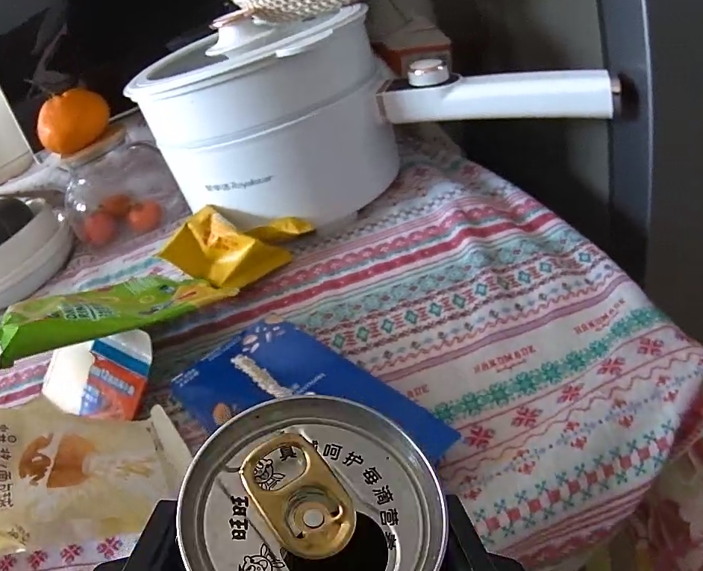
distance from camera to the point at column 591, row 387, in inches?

11.1 inches

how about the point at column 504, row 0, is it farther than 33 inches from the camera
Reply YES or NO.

NO

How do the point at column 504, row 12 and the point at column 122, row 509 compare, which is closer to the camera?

the point at column 122, row 509

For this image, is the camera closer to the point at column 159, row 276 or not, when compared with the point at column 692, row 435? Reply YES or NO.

NO

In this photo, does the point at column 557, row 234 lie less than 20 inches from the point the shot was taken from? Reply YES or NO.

YES

